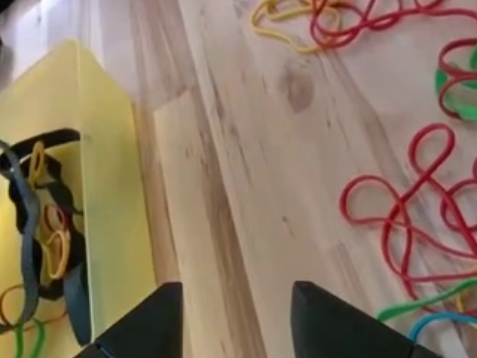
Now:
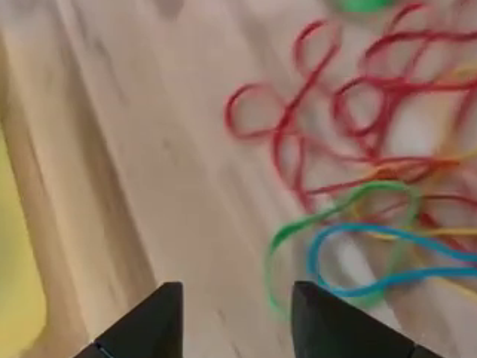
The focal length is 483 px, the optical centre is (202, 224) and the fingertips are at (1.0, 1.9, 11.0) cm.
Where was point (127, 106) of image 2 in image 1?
[252, 183]
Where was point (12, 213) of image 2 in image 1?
[144, 265]
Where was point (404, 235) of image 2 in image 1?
out of view
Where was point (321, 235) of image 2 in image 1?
[423, 321]
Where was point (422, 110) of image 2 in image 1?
out of view
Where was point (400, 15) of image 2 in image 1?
out of view
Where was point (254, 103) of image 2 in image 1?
[369, 192]
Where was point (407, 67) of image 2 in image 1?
out of view
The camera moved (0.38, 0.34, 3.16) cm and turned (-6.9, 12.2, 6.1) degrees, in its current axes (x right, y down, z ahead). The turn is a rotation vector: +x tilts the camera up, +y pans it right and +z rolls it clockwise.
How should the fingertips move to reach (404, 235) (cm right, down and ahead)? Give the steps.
In image 1: out of view, so can't triangulate
Depth ≈ 17.9 cm
Right of the camera = (x − centre x) × depth ÷ focal length = (404 − 202) × 17.9 ÷ 483 = 7.5 cm
Down from the camera = (y − centre y) × depth ÷ focal length = (235 − 224) × 17.9 ÷ 483 = 0.4 cm
From the fingertips = (right, down, depth) − fingertips = (7.5, 0.4, 17.9) − (1.0, 1.9, 11.0) = (6.5, -1.5, 6.9) cm
Is that point where the fingertips would close? no
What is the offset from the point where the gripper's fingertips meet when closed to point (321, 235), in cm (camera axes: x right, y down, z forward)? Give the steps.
In image 1: (423, 321)
Lens distortion: small, but the point shifts too little to triangulate reliably
Depth ≈ 19.7 cm
Right of the camera = (x − centre x) × depth ÷ focal length = (321 − 202) × 19.7 ÷ 483 = 4.9 cm
Down from the camera = (y − centre y) × depth ÷ focal length = (235 − 224) × 19.7 ÷ 483 = 0.4 cm
From the fingertips = (right, down, depth) − fingertips = (4.9, 0.4, 19.7) − (1.0, 1.9, 11.0) = (3.9, -1.5, 8.7) cm
Is that point where the fingertips would close? no
